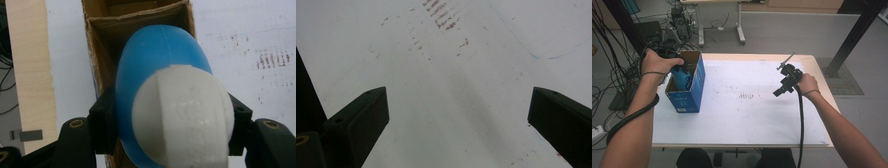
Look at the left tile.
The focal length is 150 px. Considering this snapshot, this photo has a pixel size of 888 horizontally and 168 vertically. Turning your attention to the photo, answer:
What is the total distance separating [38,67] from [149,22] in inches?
10.73

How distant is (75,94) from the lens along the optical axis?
30.4cm

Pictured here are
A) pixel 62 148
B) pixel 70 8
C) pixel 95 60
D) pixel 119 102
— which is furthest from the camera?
pixel 70 8

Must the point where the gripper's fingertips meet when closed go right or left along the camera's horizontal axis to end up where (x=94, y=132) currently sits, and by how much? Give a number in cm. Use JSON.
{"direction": "left", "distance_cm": 3.5}

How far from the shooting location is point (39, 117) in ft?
1.02

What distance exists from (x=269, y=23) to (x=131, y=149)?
0.38 m

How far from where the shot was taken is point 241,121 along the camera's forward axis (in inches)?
2.90

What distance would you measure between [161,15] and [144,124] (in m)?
0.12

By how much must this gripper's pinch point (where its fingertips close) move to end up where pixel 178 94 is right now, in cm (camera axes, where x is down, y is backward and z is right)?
(-0.3, 5.6, 0.2)

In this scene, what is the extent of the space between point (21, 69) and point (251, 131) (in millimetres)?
397

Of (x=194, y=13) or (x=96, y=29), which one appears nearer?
(x=96, y=29)

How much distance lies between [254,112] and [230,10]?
21.8 cm

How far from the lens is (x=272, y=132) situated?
0.06 m

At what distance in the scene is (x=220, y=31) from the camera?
309mm

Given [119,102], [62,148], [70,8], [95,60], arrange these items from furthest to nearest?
[70,8]
[95,60]
[119,102]
[62,148]

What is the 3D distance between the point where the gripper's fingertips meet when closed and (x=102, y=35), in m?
0.10

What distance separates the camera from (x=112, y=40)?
0.19 meters

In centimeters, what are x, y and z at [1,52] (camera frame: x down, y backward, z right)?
(-18.4, -88.5, -86.4)

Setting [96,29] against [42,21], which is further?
[42,21]

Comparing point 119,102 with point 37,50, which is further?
point 37,50

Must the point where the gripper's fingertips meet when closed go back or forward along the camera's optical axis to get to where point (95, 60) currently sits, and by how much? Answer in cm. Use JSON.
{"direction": "forward", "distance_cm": 2.4}

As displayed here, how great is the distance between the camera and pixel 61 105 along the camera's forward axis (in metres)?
0.30

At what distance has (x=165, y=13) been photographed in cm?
14.7

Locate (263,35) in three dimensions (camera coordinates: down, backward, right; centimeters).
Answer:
(-10.1, -31.1, 23.9)

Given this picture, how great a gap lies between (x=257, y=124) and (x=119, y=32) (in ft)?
0.51

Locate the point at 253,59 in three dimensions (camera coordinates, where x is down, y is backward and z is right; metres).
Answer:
(-0.052, -0.311, 0.218)

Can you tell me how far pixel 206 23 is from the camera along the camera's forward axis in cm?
30.8
